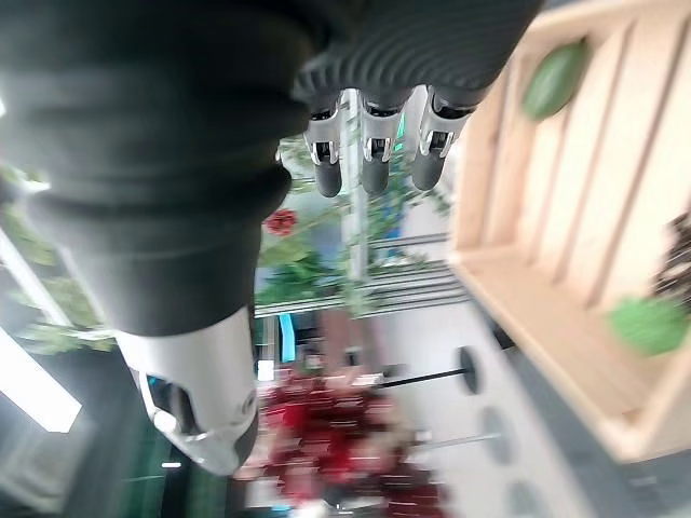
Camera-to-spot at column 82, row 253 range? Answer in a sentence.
The camera is 61 mm from the spot at column 82, row 253.
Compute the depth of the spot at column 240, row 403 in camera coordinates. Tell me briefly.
Roughly 91 mm.
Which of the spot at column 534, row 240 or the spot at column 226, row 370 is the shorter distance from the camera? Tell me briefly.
Looks like the spot at column 226, row 370.
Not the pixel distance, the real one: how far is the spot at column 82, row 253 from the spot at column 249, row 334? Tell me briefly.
Close to 40 mm.
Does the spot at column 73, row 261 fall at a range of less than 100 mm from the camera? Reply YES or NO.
YES
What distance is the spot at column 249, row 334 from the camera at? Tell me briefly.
Approximately 87 mm.
